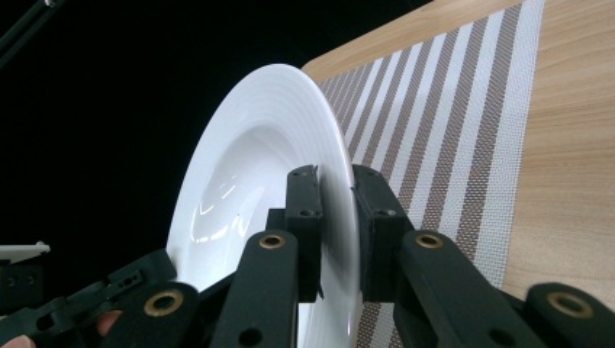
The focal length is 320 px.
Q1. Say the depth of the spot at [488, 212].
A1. That's 169 millimetres.

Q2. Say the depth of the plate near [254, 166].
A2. That's 203 millimetres.

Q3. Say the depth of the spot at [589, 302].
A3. That's 53 millimetres.

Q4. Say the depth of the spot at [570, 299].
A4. That's 54 millimetres.

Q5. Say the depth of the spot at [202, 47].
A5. That's 951 millimetres.

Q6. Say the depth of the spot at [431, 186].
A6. That's 203 millimetres.

